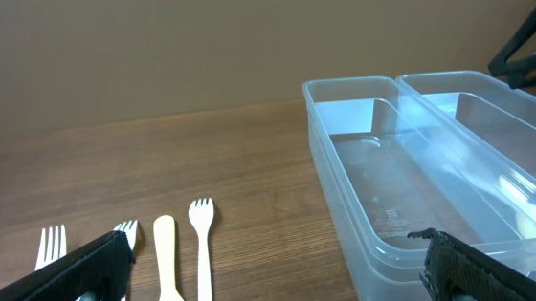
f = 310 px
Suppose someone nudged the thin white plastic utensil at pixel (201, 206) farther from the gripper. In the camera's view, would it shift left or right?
Left
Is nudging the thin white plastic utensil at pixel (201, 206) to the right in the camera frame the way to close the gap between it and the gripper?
Yes
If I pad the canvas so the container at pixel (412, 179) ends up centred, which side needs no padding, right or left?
Left
